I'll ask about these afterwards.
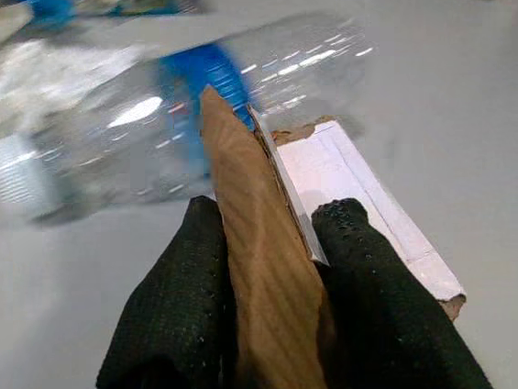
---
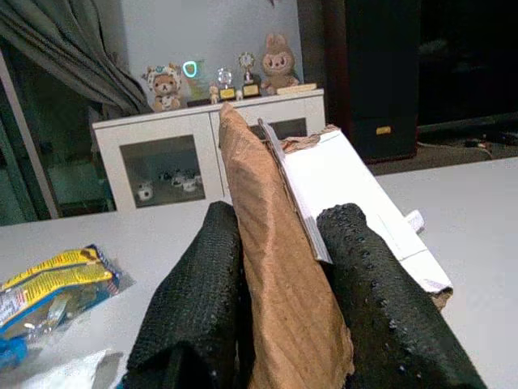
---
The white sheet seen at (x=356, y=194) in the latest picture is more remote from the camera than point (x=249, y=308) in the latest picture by 6 centimetres.
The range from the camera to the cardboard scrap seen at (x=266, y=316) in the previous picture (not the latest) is 6 centimetres.
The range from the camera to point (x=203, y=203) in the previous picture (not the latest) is 9 centimetres.
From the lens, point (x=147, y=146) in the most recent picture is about 105 centimetres away.
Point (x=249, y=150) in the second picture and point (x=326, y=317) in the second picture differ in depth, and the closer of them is point (x=326, y=317) in the second picture.
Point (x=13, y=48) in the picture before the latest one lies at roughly 20 centimetres from the camera.
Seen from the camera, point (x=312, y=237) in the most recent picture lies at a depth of 8 centimetres.
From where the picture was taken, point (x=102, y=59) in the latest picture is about 120 centimetres away.
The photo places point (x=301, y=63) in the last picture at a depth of 131 centimetres.
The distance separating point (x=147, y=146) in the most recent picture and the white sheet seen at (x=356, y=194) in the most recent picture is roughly 102 centimetres.
